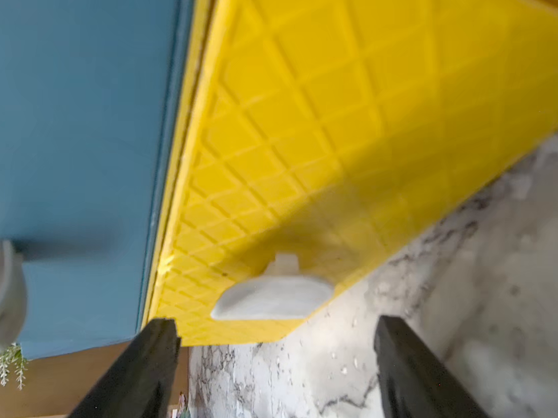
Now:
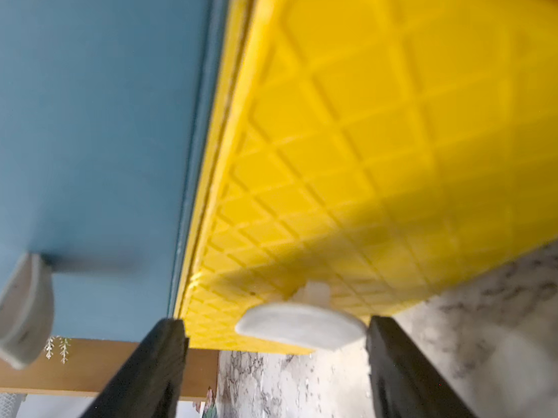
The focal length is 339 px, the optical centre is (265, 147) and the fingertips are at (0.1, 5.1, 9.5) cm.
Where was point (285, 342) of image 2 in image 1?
[260, 318]
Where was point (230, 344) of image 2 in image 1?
[202, 338]
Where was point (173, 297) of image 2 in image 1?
[146, 279]
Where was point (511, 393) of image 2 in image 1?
[447, 318]
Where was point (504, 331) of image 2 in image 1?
[440, 270]
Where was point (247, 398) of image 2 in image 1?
[220, 394]
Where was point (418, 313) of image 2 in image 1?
[374, 272]
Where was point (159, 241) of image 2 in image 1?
[133, 215]
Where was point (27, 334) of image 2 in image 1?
[4, 315]
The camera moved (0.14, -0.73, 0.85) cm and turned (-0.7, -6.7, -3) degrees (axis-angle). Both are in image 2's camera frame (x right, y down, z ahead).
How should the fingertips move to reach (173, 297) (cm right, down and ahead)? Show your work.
In image 1: (146, 279)
Lens distortion: small
Without the rotation = (146, 279) rotated by (0.7, 6.7, 3) degrees = (183, 265)
Disparity in y = 265 - 297 = -32 px
Pixels from centre = 265 - 147 = 118 px
Depth = (focal length * move down - pixels from centre * move ahead) / disparity = (339 * (-0.73) - 118 * 0.85) / (-32) = (-247.47 - 100.3) / (-32) = -347.77 / (-32) = 10.9 cm
Right of the camera ≈ -2.9 cm
Down from the camera ≈ 4.5 cm
Offset = (right, down, depth) - fingertips = (-2.9, 4.5, 10.9) - (0.1, 5.1, 9.5) = (-3.0, -0.6, 1.4) cm
Between the fingers? maybe
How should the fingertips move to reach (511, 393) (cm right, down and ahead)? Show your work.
In image 1: (447, 318)
Lens distortion: small
Without the rotation = (447, 318) rotated by (0.7, 6.7, 3) degrees = (490, 336)
Disparity in y = 336 - 393 = -57 px
Pixels from centre = 336 - 147 = 189 px
Depth = (focal length * move down - pixels from centre * move ahead) / disparity = (339 * (-0.73) - 189 * 0.85) / (-57) = (-247.47 - 160.65) / (-57) = -408.12 / (-57) = 7.2 cm
Right of the camera ≈ 5.2 cm
Down from the camera ≈ 4.9 cm
Offset = (right, down, depth) - fingertips = (5.2, 4.9, 7.2) - (0.1, 5.1, 9.5) = (5.1, -0.2, -2.3) cm
Between the fingers? no
